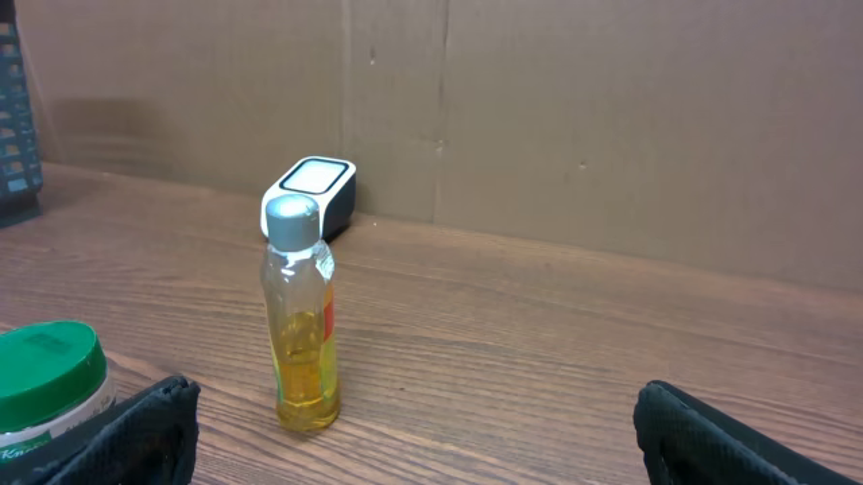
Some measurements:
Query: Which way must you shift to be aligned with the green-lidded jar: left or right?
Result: Left.
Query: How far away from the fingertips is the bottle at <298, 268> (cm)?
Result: 18.6 cm.
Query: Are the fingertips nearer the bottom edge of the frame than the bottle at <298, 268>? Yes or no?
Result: Yes.
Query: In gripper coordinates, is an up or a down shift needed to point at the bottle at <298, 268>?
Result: Down.
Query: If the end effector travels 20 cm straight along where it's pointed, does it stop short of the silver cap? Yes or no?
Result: No.
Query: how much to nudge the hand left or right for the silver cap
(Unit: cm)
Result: 8.0 cm to the left.
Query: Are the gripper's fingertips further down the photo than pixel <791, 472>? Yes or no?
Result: No.
